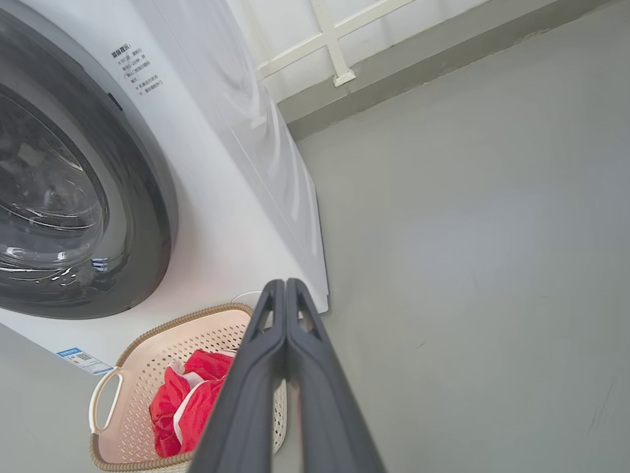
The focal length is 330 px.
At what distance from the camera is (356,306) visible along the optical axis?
571 millimetres

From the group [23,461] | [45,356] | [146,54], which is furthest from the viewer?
[45,356]

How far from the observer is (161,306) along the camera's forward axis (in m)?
0.524

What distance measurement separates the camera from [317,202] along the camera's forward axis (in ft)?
2.531

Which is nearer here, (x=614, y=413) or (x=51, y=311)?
(x=614, y=413)

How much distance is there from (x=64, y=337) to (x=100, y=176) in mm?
431

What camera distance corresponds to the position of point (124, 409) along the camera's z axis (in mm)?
484

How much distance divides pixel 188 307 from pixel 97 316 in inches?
5.47

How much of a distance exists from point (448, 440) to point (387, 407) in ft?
0.252

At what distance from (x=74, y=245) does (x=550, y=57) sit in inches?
46.32

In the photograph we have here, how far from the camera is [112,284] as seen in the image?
43.1cm

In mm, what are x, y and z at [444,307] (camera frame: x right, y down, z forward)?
(188, 105, 510)

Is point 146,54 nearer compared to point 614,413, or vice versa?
point 146,54

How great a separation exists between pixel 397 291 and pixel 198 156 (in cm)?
38.1

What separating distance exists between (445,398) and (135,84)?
0.494 m

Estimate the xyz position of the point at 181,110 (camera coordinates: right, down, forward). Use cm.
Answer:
(-13.6, -12.9, 32.1)

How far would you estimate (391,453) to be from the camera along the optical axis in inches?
15.61

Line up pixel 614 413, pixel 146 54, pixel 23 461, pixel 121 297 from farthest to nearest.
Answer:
pixel 23 461, pixel 121 297, pixel 614 413, pixel 146 54

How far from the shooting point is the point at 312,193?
754 mm

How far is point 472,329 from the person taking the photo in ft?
1.542

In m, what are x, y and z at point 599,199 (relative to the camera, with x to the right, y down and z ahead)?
(0.432, -0.057, 0.543)

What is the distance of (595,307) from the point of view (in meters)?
0.432

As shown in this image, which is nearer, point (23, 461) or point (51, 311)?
point (51, 311)
